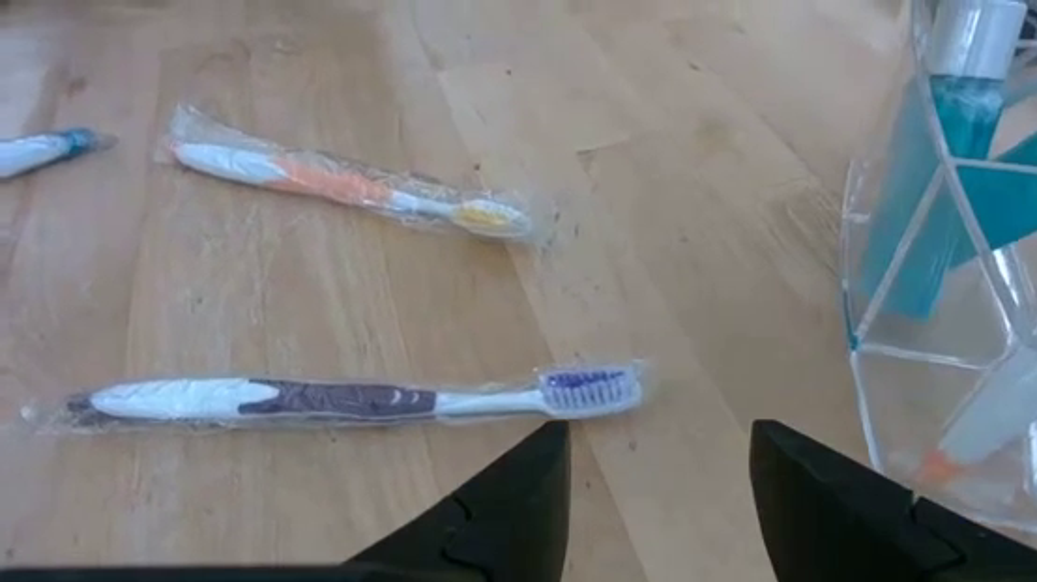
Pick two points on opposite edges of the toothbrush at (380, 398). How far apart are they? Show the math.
Real size ≈ 18.4 cm
Edge pixels: (68, 409), (642, 390)
Size in the image = √((642 − 68)² + (409 − 390)²) = 574 px
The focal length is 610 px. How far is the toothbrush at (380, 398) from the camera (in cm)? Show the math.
Depth = focal length × real size / size in the image = 610 × 18.4 / 574 = 19.6 cm
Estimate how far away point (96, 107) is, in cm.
30.5
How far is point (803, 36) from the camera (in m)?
0.350
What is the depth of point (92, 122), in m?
0.296
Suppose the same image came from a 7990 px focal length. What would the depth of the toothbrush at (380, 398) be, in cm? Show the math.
Depth = focal length × real size / size in the image = 7990 × 18.4 / 574 = 256.1 cm
